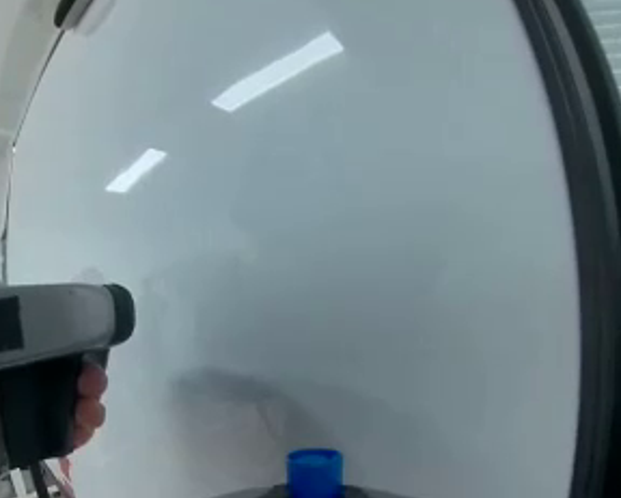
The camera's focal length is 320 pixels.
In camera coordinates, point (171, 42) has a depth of 0.237 metres.
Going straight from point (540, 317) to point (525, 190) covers 0.039 metres.
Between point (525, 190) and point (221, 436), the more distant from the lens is point (221, 436).
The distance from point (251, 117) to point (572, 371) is 0.175 metres.
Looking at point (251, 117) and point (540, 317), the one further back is point (251, 117).
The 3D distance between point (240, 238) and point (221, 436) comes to 0.113 metres.
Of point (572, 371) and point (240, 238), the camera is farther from point (240, 238).
